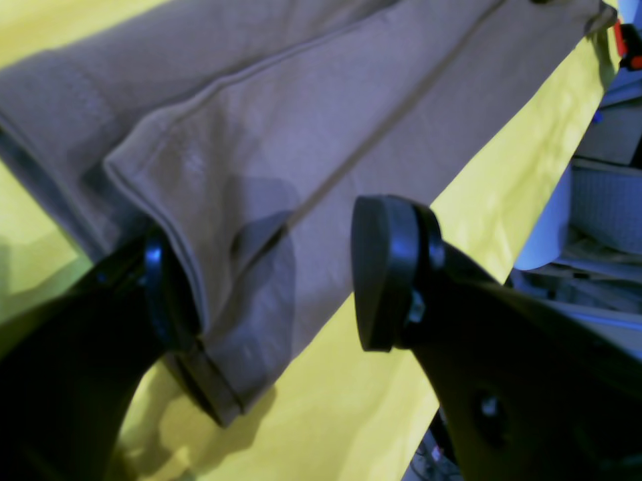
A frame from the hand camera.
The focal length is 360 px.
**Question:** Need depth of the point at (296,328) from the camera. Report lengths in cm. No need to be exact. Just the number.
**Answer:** 15

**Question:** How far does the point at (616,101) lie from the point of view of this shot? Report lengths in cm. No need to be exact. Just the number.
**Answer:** 100

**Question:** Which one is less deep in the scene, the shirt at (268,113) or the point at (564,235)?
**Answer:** shirt at (268,113)

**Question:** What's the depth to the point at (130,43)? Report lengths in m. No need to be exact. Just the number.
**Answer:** 0.11

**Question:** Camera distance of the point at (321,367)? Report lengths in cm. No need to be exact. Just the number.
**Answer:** 20

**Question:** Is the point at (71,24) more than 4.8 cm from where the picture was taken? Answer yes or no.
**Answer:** yes

